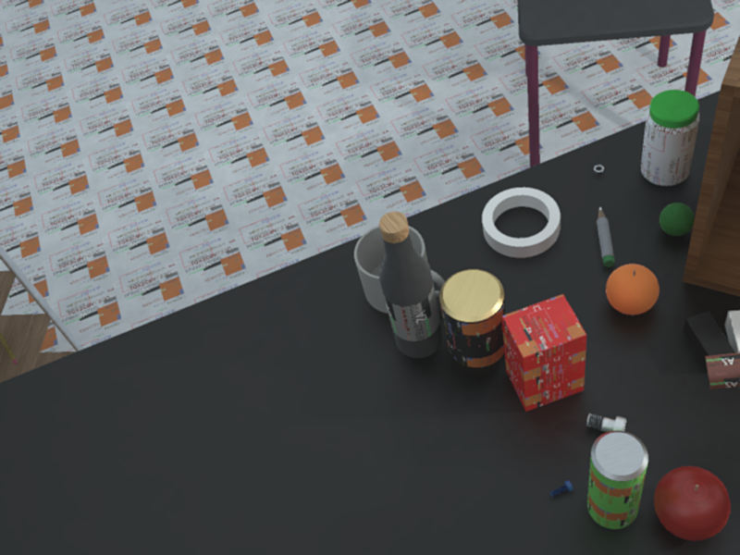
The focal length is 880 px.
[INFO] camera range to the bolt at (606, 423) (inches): 39.0
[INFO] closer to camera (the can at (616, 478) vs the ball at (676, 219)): can
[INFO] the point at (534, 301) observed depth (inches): 44.4
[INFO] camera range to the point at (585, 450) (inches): 39.3
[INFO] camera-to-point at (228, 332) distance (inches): 46.4
